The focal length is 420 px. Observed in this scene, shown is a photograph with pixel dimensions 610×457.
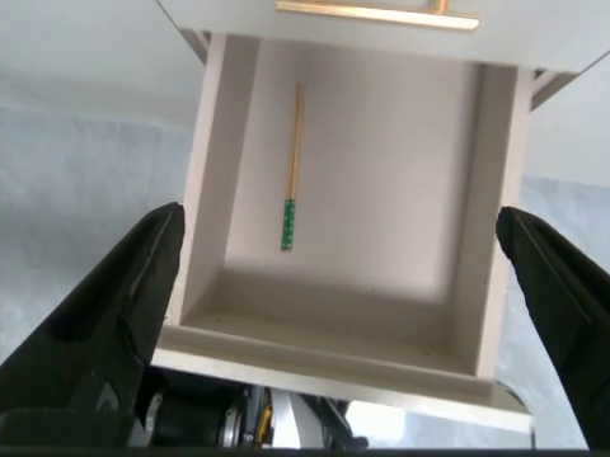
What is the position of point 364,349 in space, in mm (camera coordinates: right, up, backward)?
(70, -144, -490)

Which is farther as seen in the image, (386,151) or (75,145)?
(75,145)

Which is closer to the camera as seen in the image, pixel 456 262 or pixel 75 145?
pixel 456 262

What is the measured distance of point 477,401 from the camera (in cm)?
42.1

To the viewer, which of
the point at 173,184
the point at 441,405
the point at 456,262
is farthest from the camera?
the point at 173,184

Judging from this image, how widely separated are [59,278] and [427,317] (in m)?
0.911

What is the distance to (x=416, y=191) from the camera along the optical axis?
0.582 m

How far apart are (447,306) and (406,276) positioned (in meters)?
0.071

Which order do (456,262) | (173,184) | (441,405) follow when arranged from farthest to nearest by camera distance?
1. (173,184)
2. (456,262)
3. (441,405)

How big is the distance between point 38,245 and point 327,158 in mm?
841

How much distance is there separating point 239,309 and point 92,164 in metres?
0.672

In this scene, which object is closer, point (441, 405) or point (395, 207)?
point (441, 405)

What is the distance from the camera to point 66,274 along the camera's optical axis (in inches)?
40.90

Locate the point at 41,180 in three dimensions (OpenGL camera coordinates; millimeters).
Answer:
(-659, 119, -1049)

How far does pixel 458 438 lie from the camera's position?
872mm

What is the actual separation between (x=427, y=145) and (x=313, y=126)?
6.44 inches

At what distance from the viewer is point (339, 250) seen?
59.5 centimetres

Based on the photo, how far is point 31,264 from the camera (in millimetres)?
1050

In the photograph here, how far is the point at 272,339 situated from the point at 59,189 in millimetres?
842

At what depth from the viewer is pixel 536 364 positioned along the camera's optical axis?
2.919 feet

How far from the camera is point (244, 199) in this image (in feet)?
1.995

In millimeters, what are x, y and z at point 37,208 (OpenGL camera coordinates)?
(-669, 49, -1050)

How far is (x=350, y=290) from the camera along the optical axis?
1.938 ft
